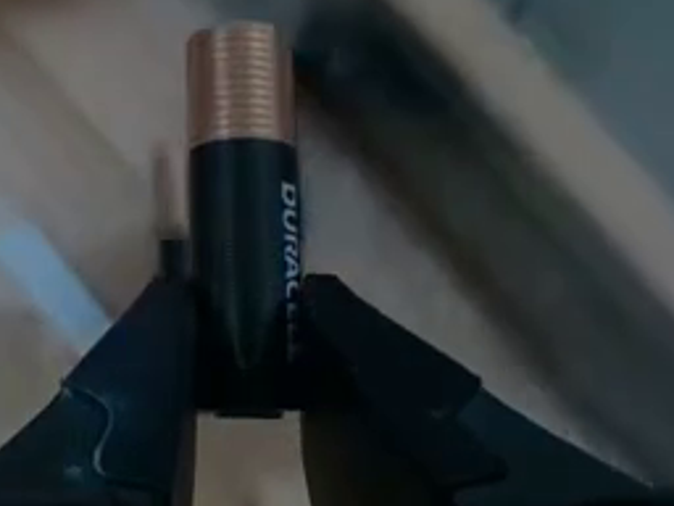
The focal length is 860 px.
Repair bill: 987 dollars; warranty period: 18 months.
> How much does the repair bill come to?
The repair bill comes to 987 dollars.
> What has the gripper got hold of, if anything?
It is holding a Duracell battery.
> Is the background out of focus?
Yes, the background is blurry.
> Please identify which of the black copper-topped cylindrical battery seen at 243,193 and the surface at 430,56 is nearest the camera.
black copper-topped cylindrical battery seen at 243,193
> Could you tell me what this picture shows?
A close-up of a dark gripper holding a black and copper Duracell battery upright in front of a blurry, pale background.
